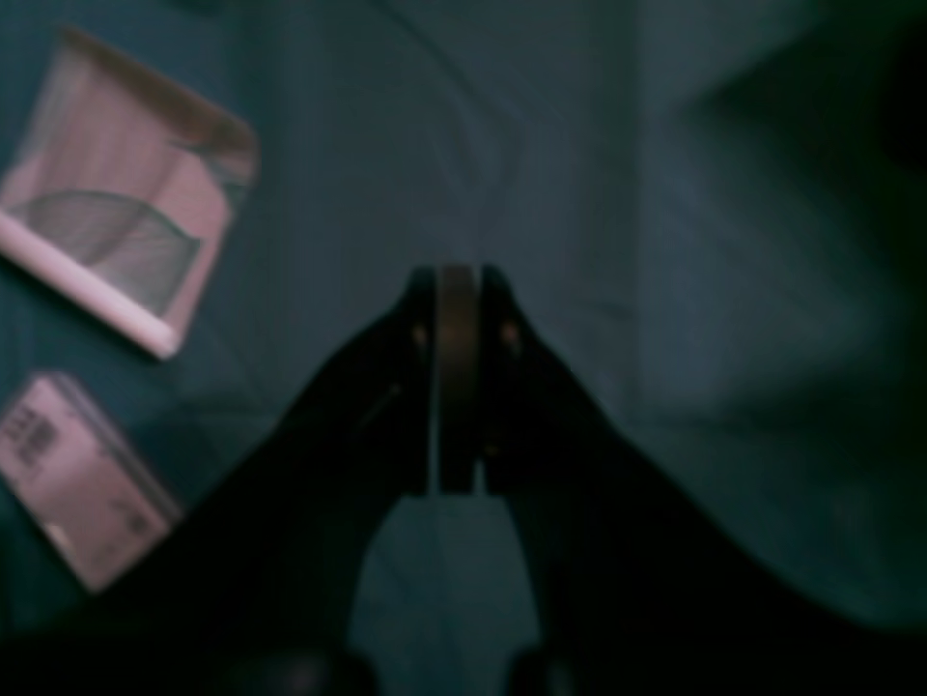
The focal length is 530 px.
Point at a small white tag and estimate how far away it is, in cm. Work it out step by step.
Pixel: (80, 479)
Edge pixels: (30, 513), (123, 440)
Span in the image = sqrt((123 - 30)^2 + (513 - 440)^2) = 118 px
Physical span ≈ 4.9 cm
Depth = focal length * physical span / span in the image = 530 * 4.9 / 118 = 22.0 cm
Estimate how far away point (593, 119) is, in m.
0.179
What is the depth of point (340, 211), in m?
0.205
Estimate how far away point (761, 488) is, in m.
0.164
